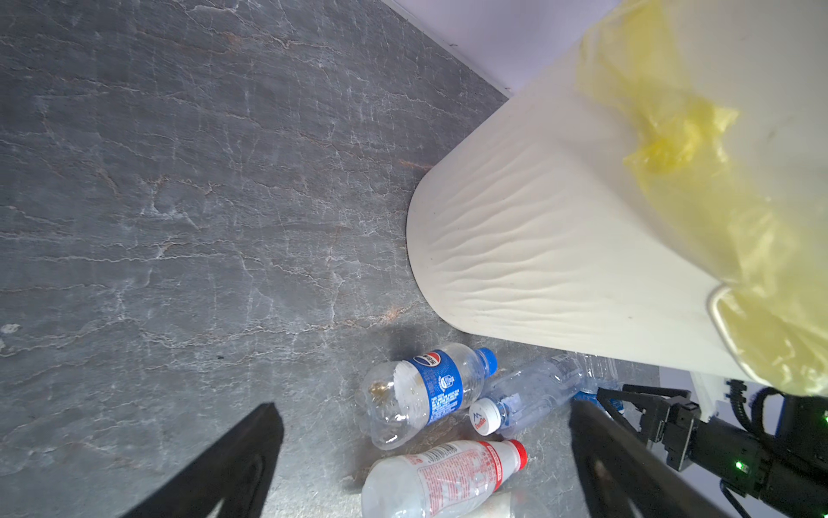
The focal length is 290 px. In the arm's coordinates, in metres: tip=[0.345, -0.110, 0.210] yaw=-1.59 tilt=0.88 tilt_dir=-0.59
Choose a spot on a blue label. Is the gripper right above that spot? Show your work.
Blue label: pixel (442, 383)
Going straight down, the gripper lands at: (291, 367)
Offset right in the picture ≈ 0.119 m
Offset up in the picture ≈ -0.015 m
Picture right, in the arm's axes = (cos(yaw), sin(yaw)) = (cos(-1.59), sin(-1.59)) = (-0.019, -1.000)
Picture up, in the arm's axes = (-sin(yaw), cos(yaw)) = (1.000, -0.019)
Move = offset right × picture right + offset up × picture up = 0.119 × (-0.019, -1.000) + (-0.015) × (1.000, -0.019) = (-0.017, -0.119) m
New position = tip + move = (0.345, -0.110) + (-0.017, -0.119) = (0.328, -0.229) m
Length of the move = √((-0.017)² + (-0.119)²) = 0.120 m
Lined up (within 0.02 m)? 0.120 ≥ 0.02, so no
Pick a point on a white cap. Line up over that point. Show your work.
White cap: pixel (485, 417)
Going straight down, the gripper lands at: (291, 367)
Offset right in the picture ≈ 0.191 m
Offset up in the picture ≈ -0.055 m
Picture right, in the arm's axes = (cos(yaw), sin(yaw)) = (cos(-1.59), sin(-1.59)) = (-0.019, -1.000)
Picture up, in the arm's axes = (-sin(yaw), cos(yaw)) = (1.000, -0.019)
Move = offset right × picture right + offset up × picture up = 0.191 × (-0.019, -1.000) + (-0.055) × (1.000, -0.019) = (-0.059, -0.190) m
New position = tip + move = (0.345, -0.110) + (-0.059, -0.190) = (0.286, -0.300) m
Length of the move = √((-0.059)² + (-0.190)²) = 0.199 m
Already lined up (within 0.02 m)? 0.199 ≥ 0.02, so no
